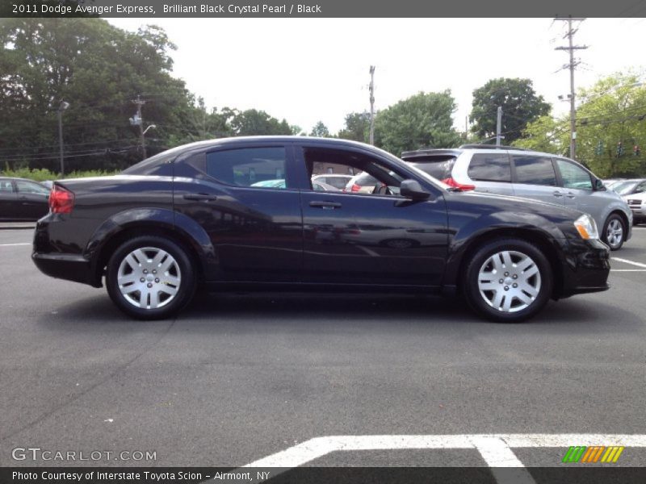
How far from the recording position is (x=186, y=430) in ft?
9.71

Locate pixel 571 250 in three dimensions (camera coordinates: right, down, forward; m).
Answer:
(2.25, 0.08, 5.25)

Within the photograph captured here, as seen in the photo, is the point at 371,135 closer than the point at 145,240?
No

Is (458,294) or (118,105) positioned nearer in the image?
(458,294)

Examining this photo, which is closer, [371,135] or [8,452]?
[8,452]

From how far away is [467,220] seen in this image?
5180 millimetres

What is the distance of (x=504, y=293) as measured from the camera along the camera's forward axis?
5.23m

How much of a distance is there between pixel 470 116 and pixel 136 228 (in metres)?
78.7

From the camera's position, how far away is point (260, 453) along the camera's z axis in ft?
8.93

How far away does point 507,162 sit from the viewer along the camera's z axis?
9.49 meters

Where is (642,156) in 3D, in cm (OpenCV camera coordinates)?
(2696, -726, 4884)

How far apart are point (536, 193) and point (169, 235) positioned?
22.0 feet

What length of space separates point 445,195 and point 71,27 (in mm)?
57628

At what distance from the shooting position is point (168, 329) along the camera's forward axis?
4.93 metres

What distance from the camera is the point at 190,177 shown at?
17.1ft

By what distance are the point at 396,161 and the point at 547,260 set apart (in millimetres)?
1638

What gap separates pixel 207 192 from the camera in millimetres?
5160

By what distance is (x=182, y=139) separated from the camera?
6112cm

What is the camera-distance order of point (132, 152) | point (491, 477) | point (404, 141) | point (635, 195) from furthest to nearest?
point (404, 141), point (132, 152), point (635, 195), point (491, 477)

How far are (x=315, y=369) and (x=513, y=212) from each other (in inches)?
96.9

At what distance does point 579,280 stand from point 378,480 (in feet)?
11.7

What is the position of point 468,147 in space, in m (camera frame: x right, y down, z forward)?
(2.36, -1.54, 9.38)

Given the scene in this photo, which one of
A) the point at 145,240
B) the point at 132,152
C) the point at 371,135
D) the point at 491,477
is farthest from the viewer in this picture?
the point at 132,152
